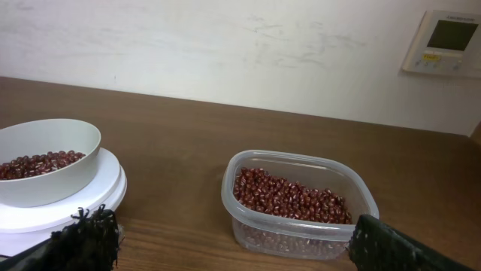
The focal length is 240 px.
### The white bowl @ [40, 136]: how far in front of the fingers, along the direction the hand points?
~20.4 centimetres

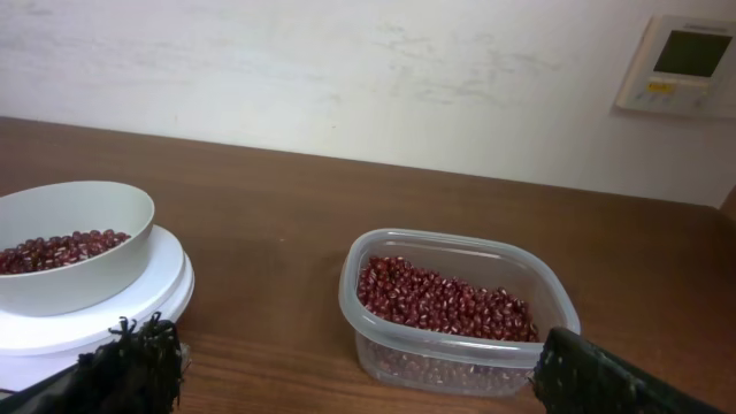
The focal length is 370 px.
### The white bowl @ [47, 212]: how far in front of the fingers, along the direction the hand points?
~19.8 centimetres

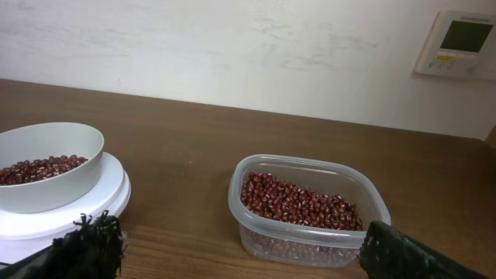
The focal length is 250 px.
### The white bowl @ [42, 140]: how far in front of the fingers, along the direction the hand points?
~20.4 centimetres

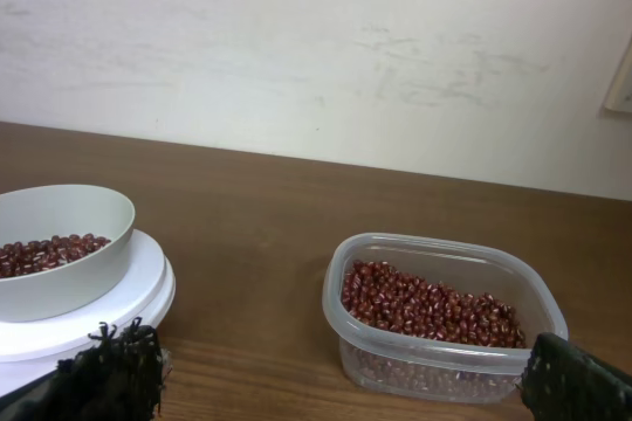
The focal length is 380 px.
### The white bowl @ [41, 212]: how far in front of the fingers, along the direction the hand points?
~20.4 centimetres

